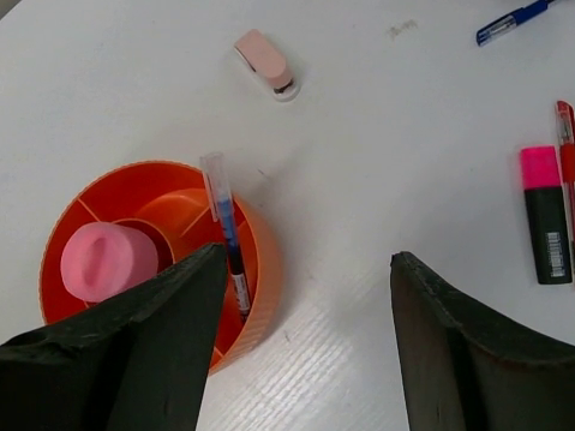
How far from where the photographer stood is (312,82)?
1.342 feet

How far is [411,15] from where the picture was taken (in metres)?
0.40

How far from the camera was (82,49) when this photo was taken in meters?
0.46

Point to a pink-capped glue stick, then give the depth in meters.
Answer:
(108, 262), 0.247 meters

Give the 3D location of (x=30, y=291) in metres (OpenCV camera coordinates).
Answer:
(-0.223, 0.066, 0.428)

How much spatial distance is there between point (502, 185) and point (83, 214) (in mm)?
312

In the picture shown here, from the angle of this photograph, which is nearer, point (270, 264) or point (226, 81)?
point (270, 264)

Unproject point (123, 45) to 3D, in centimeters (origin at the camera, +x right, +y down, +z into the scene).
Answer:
(-15.5, -16.2, 45.4)

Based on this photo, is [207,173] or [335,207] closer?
[207,173]

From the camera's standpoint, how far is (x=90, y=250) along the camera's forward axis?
247 millimetres

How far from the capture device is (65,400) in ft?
0.21

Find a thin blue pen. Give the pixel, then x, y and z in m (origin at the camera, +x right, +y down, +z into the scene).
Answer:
(228, 232), at (-0.037, 0.011, 0.307)

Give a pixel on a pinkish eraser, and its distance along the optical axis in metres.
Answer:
(265, 63), 0.380 metres

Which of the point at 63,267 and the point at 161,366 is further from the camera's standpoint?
the point at 63,267

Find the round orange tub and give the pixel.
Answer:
(258, 286)

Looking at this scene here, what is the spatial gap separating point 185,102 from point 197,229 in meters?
0.17

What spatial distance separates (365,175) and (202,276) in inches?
10.81

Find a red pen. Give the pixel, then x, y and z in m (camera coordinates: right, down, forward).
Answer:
(570, 196), at (0.218, -0.015, 0.345)

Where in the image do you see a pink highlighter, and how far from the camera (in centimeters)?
(545, 215), 33.7 centimeters

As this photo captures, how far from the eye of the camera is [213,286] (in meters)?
0.14

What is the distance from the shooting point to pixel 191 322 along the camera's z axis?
119 mm

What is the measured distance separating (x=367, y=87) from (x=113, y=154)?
0.23 meters

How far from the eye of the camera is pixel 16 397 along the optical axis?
5.5 cm
